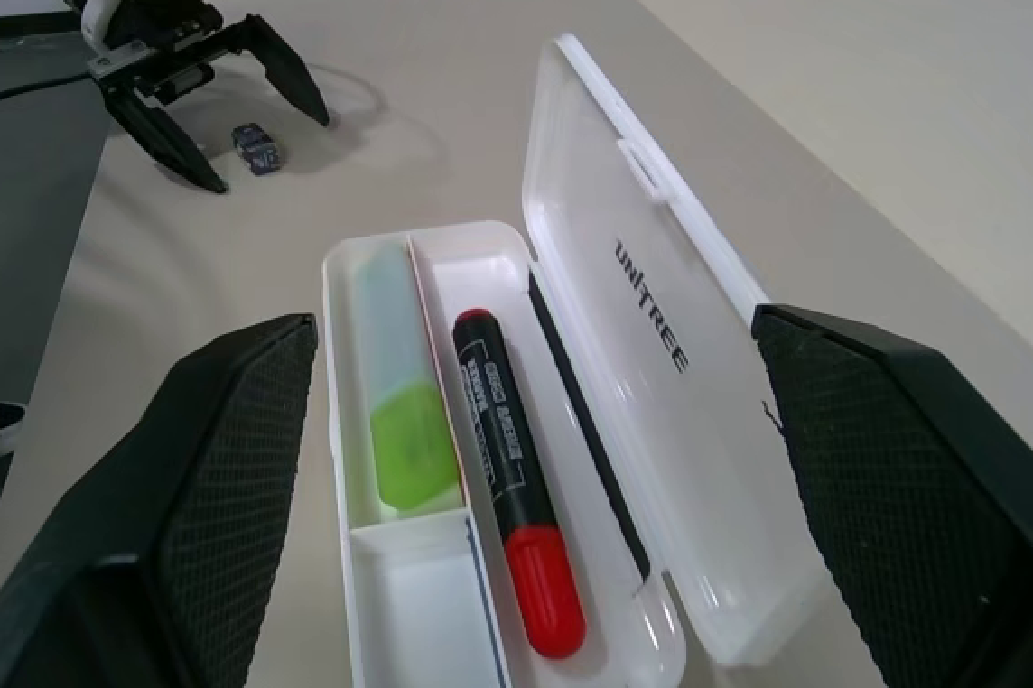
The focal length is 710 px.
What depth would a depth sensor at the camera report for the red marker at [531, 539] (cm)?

19.7 cm

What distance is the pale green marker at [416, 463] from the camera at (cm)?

22.2 cm

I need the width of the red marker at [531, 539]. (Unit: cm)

1.6 cm

